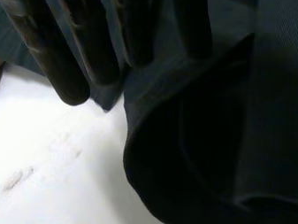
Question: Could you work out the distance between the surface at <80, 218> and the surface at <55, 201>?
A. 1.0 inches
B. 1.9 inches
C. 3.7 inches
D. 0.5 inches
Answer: A

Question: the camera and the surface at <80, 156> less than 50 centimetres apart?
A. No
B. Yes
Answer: B

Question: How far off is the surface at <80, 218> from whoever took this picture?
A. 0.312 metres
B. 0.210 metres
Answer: B

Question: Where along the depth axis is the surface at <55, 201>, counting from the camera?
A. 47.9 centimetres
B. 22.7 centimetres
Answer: B

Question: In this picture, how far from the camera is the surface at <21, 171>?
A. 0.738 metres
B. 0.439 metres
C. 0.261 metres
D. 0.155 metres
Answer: C

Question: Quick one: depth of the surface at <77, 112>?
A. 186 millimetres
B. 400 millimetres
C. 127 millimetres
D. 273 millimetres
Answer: D

